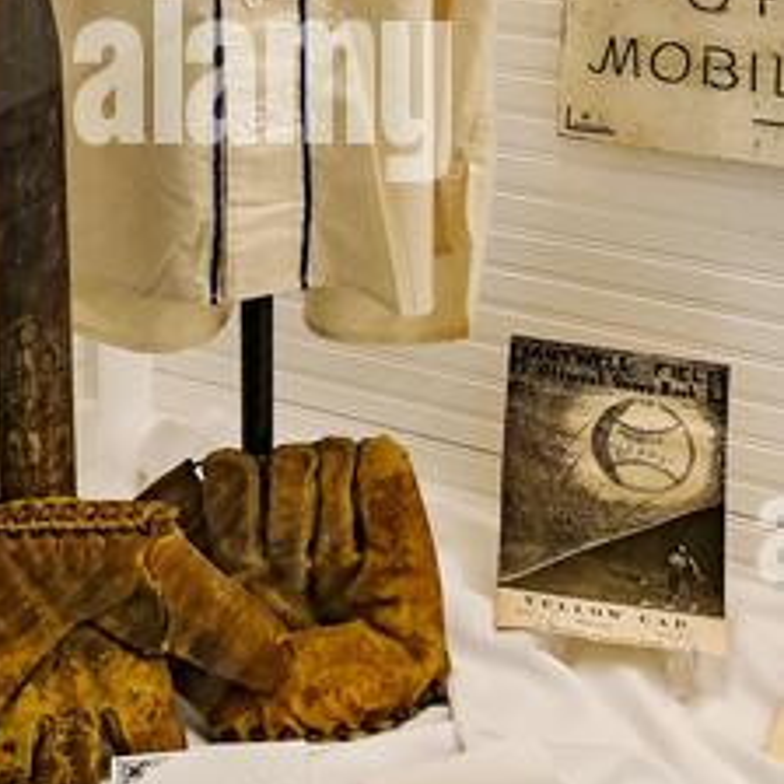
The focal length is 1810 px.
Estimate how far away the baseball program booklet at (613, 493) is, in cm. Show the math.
Endpoints: (611, 347), (611, 646)
Real span ~ 23.5 cm
Span in pixels = 646 - 347 = 299 px
Distance = focal length * real span / span in pixels = 1810 * 23.5 / 299 = 142.3 cm
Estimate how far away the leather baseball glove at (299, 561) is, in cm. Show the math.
Endpoints: (141, 496), (422, 496)
Real span ~ 21.1 cm
Span in pixels = 422 - 141 = 281 px
Distance = focal length * real span / span in pixels = 1810 * 21.1 / 281 = 135.9 cm
